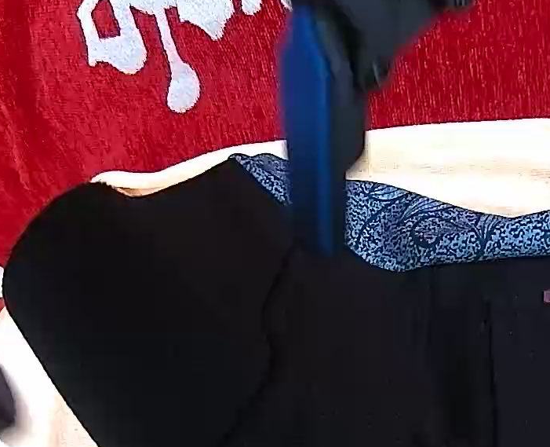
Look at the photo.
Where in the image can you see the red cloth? x=526, y=28
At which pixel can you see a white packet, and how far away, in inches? I don't see the white packet anywhere in the frame.
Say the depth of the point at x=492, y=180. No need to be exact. 9 in
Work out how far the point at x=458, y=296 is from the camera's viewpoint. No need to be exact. 7 in
